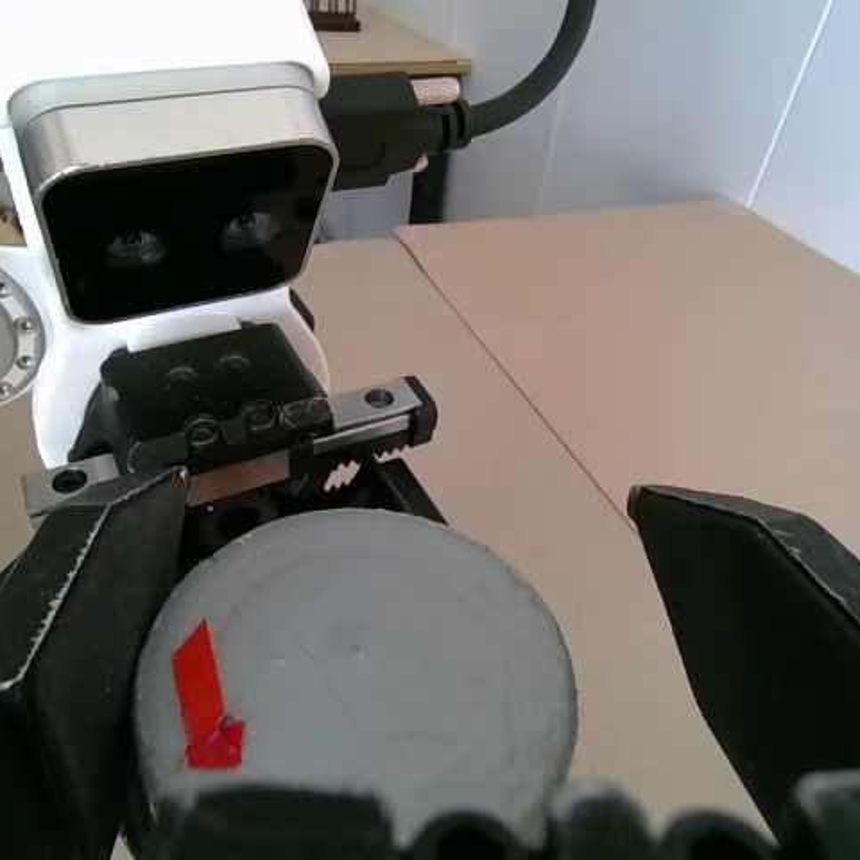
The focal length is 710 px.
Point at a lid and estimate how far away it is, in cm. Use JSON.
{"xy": [361, 674], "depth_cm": 7.1}
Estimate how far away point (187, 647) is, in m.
0.074
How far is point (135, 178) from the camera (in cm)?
9.1
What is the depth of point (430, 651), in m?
0.074
